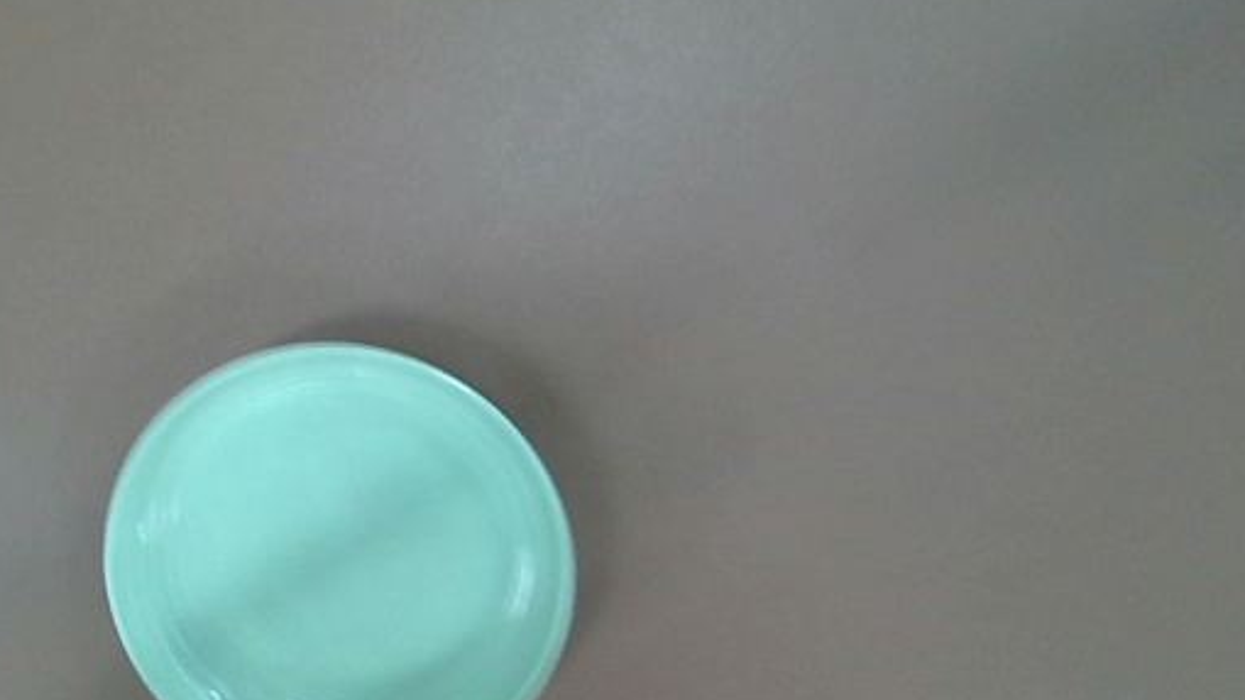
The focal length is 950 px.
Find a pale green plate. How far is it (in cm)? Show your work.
Pixel: (338, 559)
Opposite edges: (106, 565), (573, 565)
Size in the image = 573 − 106 = 467 px
Real size ≈ 19.8 cm
Depth = focal length × real size ÷ size in the image = 950 × 19.8 ÷ 467 = 40.3 cm
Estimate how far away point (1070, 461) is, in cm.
42.2
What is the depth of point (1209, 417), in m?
0.42
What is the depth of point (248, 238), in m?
0.39
